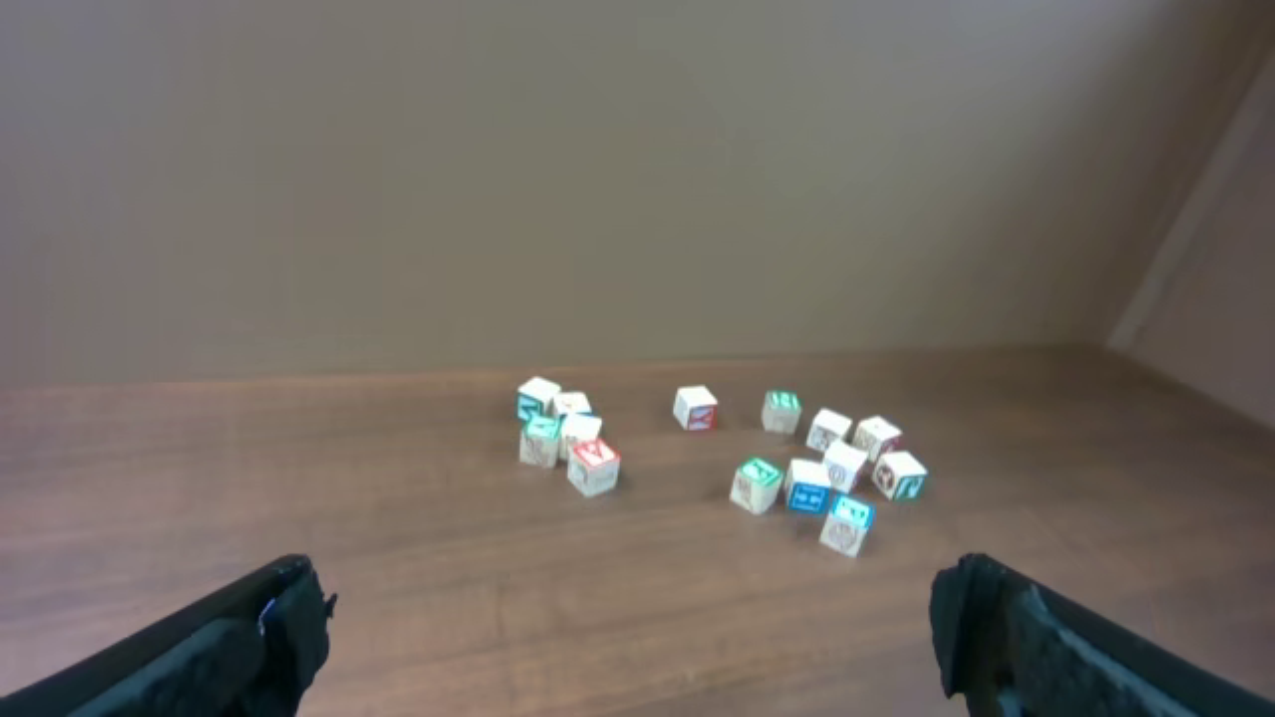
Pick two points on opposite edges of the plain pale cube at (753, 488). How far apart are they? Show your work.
True size ≈ 4.0 cm
Edges: (745, 507), (767, 462)
Apparent size = sqrt((767 - 745)^2 + (507 - 462)^2) = 50 px
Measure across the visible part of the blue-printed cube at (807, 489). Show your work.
True size ≈ 4.1 cm
Edges: (807, 461), (807, 512)
Apparent size = 512 - 461 = 51 px
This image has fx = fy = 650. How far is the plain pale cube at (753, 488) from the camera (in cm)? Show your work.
Depth = focal length * true size / apparent size = 650 * 4.0 / 50 = 52.0 cm
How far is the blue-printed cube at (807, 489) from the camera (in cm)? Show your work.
Depth = focal length * true size / apparent size = 650 * 4.1 / 51 = 52.3 cm
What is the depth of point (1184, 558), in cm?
53.8
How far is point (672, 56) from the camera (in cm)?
56.0
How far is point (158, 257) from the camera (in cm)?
51.5
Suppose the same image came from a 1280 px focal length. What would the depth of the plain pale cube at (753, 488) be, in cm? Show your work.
Depth = focal length * true size / apparent size = 1280 * 4.0 / 50 = 102.4 cm
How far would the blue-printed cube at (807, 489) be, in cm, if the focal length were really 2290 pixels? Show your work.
Depth = focal length * true size / apparent size = 2290 * 4.1 / 51 = 184.1 cm
